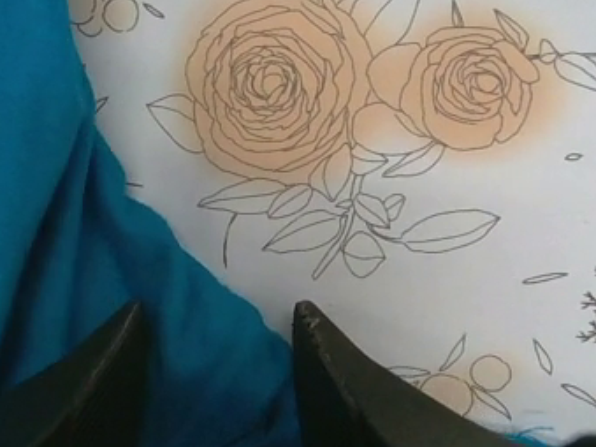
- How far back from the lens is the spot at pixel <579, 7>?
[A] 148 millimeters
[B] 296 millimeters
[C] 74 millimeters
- A
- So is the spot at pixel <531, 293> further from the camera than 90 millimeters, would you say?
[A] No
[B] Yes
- B
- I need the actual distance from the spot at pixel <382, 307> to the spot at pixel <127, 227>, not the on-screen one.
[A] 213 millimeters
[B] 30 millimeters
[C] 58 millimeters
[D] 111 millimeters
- C
